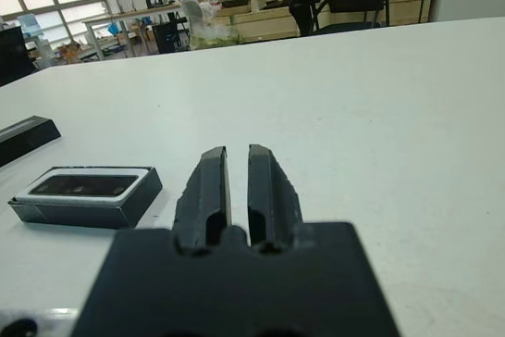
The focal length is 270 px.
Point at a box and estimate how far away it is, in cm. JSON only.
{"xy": [84, 196], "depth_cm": 19.7}
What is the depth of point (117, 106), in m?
0.442
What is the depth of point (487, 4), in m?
1.938
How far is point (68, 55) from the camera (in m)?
3.409
